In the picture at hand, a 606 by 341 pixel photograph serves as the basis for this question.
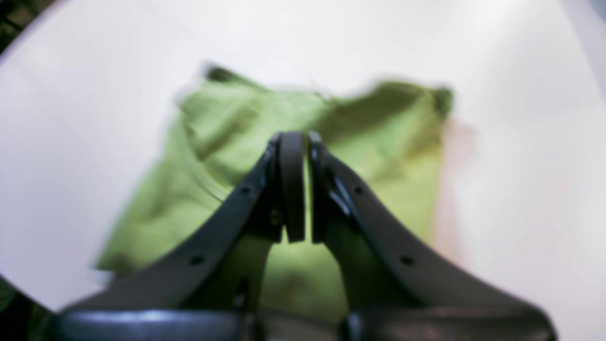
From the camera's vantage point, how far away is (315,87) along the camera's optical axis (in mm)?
279

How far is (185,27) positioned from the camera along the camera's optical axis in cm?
38.6

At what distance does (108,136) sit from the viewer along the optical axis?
27.5cm

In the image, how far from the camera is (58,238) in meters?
0.213

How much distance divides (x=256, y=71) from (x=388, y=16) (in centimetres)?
19.0

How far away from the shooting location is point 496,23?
305 millimetres

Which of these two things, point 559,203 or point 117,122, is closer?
point 559,203

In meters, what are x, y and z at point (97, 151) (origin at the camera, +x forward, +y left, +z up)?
(0.265, 0.212, 0.020)

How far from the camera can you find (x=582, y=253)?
0.163 meters

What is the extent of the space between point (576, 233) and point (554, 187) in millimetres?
35

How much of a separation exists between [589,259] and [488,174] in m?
0.076

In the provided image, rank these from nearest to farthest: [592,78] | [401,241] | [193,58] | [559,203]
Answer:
[401,241] < [559,203] < [592,78] < [193,58]

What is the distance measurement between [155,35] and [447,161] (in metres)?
0.427

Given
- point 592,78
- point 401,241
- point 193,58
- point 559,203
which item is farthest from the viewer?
point 193,58

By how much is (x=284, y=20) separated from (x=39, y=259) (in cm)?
37.3

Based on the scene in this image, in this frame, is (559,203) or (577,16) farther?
(577,16)

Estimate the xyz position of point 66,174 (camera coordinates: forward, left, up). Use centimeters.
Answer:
(25.3, 23.5, -0.3)

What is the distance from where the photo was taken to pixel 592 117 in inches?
8.57

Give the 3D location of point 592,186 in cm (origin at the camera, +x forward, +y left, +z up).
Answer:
(18.5, -21.0, -1.2)

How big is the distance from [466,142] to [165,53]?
1.246ft

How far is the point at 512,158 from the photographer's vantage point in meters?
0.205

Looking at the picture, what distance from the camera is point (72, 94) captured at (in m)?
0.329

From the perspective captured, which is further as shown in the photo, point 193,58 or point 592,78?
point 193,58
